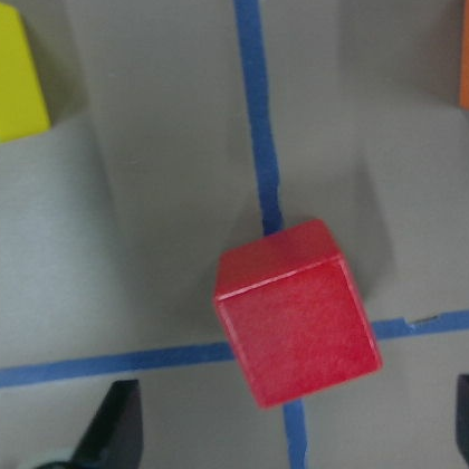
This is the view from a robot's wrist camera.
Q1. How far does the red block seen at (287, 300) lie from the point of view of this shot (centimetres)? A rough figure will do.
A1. 19

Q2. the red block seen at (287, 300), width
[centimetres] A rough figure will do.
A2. 5

